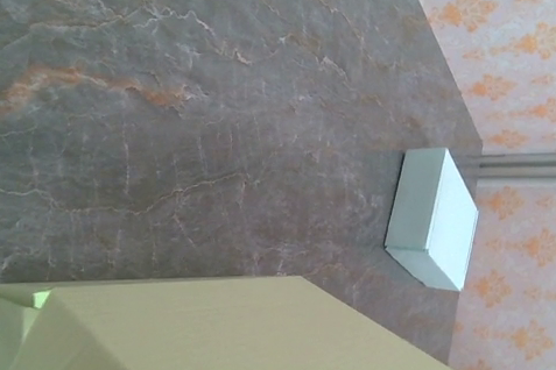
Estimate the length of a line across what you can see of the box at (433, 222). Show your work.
True size ≈ 14.2 cm
Edge pixels: (420, 281), (449, 152)
Size in pixels = √((449 - 420)² + (281 - 152)²) = 132 px
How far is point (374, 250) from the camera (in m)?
0.421
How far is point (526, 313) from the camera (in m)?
0.669
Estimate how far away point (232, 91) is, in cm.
25.1
